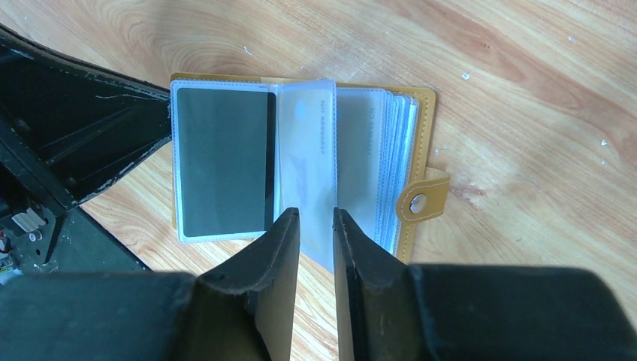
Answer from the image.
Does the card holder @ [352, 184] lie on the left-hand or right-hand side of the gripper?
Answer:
right
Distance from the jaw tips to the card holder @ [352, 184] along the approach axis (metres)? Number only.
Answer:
0.033
